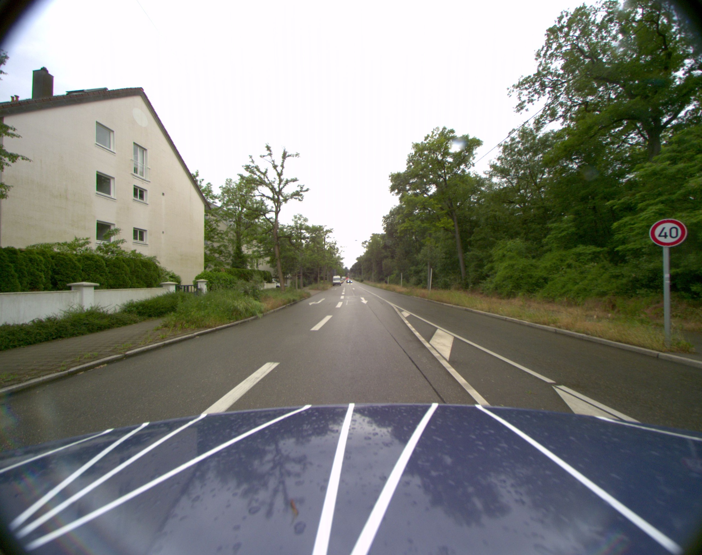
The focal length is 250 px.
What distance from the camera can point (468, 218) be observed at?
1465 inches

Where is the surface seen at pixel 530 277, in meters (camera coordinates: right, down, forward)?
(12.24, -0.17, 16.89)

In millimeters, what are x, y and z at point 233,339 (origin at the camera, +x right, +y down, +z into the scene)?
(-3454, 1712, 7182)

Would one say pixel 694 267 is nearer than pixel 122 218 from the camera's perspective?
Yes

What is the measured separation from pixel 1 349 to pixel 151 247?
1297 cm

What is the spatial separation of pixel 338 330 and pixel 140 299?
8653 millimetres

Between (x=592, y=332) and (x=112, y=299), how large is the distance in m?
15.4

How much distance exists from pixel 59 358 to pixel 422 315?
10924 mm

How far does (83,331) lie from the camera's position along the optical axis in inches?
279

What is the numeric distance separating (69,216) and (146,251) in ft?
13.9

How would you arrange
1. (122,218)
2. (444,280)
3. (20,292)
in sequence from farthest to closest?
(444,280) > (122,218) > (20,292)

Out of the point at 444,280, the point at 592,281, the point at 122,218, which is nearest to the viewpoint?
the point at 592,281

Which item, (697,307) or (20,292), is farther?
(697,307)

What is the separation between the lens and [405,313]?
11675 mm

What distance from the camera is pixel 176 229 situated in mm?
18464

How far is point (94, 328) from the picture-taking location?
7.28 m

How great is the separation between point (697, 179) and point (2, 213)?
2636cm

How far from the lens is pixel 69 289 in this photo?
25.3ft

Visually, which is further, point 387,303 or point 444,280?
point 444,280

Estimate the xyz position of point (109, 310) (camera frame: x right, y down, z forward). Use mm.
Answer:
(-8743, 1100, 8888)

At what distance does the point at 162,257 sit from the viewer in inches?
680

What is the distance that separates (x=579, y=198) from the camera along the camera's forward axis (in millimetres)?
21016

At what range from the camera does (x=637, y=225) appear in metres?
10.3
